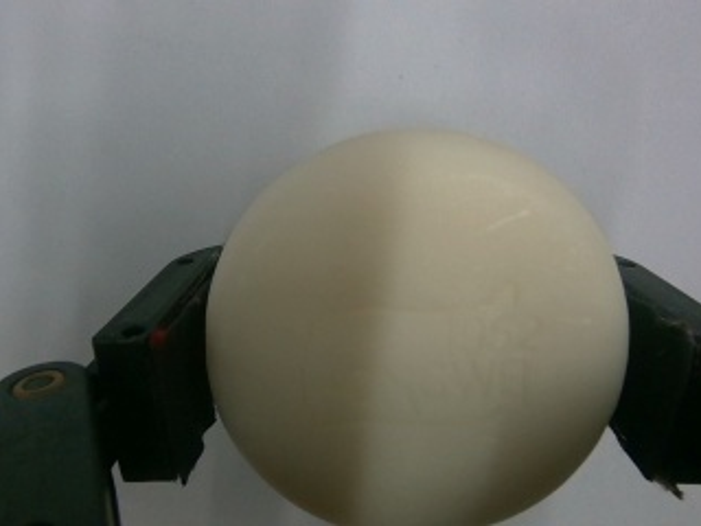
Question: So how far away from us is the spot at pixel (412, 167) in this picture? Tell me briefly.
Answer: About 6.9 cm.

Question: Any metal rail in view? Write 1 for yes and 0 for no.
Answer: 0

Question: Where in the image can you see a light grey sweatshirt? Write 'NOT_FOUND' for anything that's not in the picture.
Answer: NOT_FOUND

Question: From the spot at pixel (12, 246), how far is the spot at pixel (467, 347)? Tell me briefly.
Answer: The distance is about 10.3 cm.

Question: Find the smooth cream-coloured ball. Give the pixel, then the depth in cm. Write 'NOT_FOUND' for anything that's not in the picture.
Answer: (415, 329), 6.7 cm

